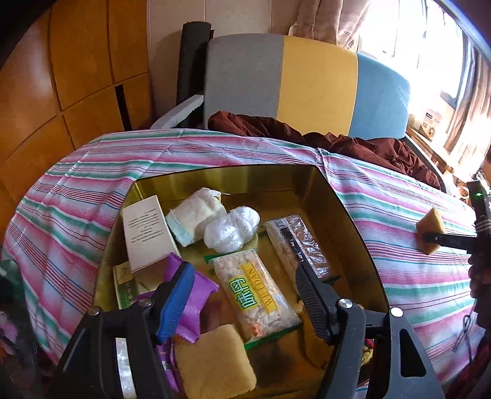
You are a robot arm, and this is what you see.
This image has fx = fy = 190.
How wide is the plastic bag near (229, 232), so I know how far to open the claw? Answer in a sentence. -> The plastic bag near (229, 232) is approximately 4.0 cm in width.
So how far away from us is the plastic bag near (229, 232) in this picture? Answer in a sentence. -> The depth of the plastic bag near (229, 232) is 20.3 cm.
